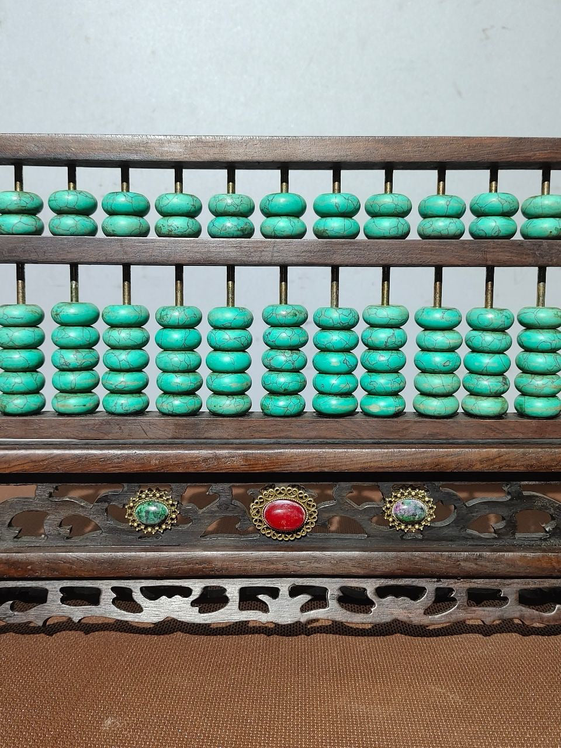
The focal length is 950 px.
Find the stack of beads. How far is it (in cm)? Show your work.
Position in the image: (75, 357)
Opposite edges: (75, 301), (75, 414)
Size in the image = 414 − 301 = 113 px
Real size ≈ 5.0 cm
Depth = focal length × real size / size in the image = 950 × 5.0 / 113 = 42.0 cm
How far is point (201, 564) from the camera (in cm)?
40.5
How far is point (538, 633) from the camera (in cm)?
41.4
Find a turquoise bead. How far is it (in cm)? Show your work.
Position in the image: (125, 204)
Opposite edges: (101, 203), (149, 205)
Size in the image = √((149 − 101)² + (205 − 203)²) = 48 px
Real size ≈ 2.1 cm
Depth = focal length × real size / size in the image = 950 × 2.1 / 48 = 41.6 cm
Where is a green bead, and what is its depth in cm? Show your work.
Position in the image: (178, 205)
Opposite edges: (154, 203), (202, 206)
Size in the image = √((202 − 154)² + (206 − 203)²) = 48 px
Real size ≈ 2.1 cm
Depth = focal length × real size / size in the image = 950 × 2.1 / 48 = 41.6 cm
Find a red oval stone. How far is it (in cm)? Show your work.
Position in the image: (284, 515)
Opposite edges: (263, 512), (305, 517)
Size in the image = √((305 − 263)² + (517 − 512)²) = 42 px
Real size ≈ 1.8 cm
Depth = focal length × real size / size in the image = 950 × 1.8 / 42 = 40.7 cm
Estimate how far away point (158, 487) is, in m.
0.412
